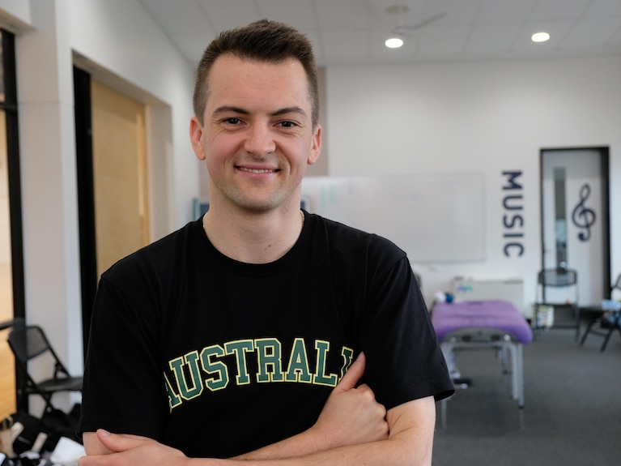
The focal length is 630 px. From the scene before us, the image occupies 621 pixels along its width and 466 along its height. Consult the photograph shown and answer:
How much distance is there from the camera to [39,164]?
163 inches

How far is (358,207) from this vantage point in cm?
795

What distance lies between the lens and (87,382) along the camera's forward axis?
1113 millimetres

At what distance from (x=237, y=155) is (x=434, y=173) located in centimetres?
711

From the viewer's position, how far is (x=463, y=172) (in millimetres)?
7966

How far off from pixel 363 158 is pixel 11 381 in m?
5.08

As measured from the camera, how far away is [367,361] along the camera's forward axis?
1153 millimetres

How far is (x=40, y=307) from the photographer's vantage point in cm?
418

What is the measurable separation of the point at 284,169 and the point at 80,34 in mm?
3909

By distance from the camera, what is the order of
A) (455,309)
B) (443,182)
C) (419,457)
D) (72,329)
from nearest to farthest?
(419,457) → (72,329) → (455,309) → (443,182)

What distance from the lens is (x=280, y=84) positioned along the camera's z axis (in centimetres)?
112

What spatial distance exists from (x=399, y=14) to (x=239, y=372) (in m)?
5.73

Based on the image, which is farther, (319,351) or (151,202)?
(151,202)

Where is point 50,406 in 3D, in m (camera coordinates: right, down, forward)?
(-1.50, 1.00, 3.66)

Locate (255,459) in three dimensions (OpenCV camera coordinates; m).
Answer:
(-0.09, 0.38, 1.07)

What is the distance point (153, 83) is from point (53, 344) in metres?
2.98

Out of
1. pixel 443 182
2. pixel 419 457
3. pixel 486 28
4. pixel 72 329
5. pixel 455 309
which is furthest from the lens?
pixel 443 182

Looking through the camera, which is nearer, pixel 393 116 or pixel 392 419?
pixel 392 419

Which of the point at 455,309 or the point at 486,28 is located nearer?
the point at 455,309

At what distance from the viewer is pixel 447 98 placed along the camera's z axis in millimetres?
8007

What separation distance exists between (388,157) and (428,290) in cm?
177

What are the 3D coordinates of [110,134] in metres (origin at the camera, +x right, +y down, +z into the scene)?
(-1.81, -0.90, 5.75)

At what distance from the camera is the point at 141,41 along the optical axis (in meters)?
5.84
